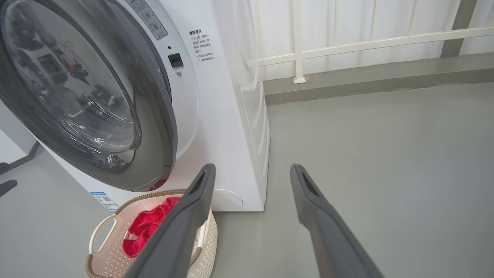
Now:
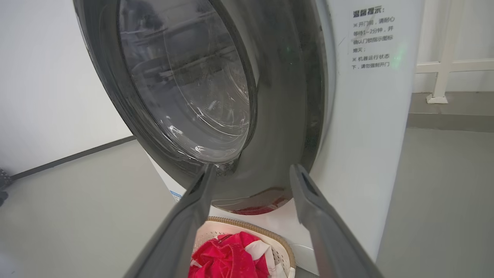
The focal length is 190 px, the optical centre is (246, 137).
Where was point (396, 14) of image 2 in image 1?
[208, 33]
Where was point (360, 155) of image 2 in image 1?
[219, 109]
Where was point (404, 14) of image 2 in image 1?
[210, 33]
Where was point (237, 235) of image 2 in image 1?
[165, 201]
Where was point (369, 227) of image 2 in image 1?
[241, 154]
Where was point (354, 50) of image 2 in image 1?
[196, 51]
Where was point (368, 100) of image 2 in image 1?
[211, 76]
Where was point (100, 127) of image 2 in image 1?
out of view
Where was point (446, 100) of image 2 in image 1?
[304, 80]
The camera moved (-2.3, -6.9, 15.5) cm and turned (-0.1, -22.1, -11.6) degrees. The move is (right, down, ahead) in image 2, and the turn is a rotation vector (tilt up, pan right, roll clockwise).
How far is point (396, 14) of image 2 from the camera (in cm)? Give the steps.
Same point in image 1: (208, 33)
Lens distortion: too large to triangulate
Depth ≈ 13.3 cm
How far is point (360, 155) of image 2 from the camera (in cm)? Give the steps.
Same point in image 1: (219, 109)
Lens distortion: small
With the camera's turn undone = (219, 109) rotated by (0.1, 22.1, 11.6) degrees = (299, 111)
Disparity in x = 299 - 360 = -61 px
Pixels from centre = 299 - 246 = 53 px
Depth = (focal length × move right - pixels from centre × move ahead) / disparity = (190 × (-2.3) - 53 × 15.5) / (-61) = (-437 - 821.5) / (-61) = -1258.5 / (-61) = 20.6 cm
